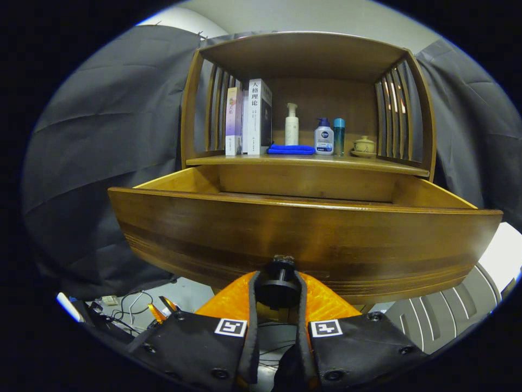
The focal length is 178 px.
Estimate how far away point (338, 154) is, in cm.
53.0
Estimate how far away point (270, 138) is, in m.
0.567
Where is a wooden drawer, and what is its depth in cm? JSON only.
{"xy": [305, 234], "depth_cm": 13.6}
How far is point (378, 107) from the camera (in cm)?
50.0
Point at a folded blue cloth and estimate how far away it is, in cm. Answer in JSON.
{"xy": [290, 148], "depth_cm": 48.7}
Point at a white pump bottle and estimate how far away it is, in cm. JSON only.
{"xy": [290, 125], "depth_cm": 51.4}
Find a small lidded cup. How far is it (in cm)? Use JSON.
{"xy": [364, 144], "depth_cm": 50.0}
